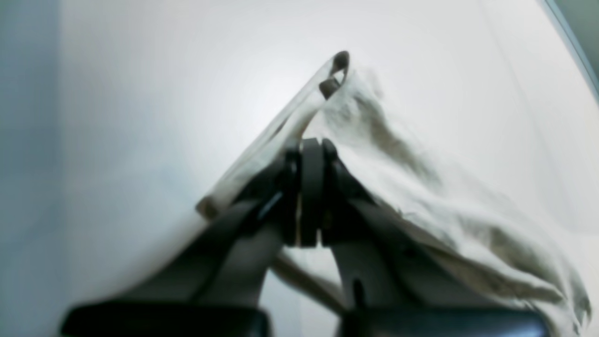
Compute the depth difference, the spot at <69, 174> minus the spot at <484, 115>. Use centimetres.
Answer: -16.3 cm
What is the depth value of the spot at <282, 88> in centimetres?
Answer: 17.1 cm
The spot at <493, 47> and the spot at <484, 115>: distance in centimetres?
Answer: 11.5 cm
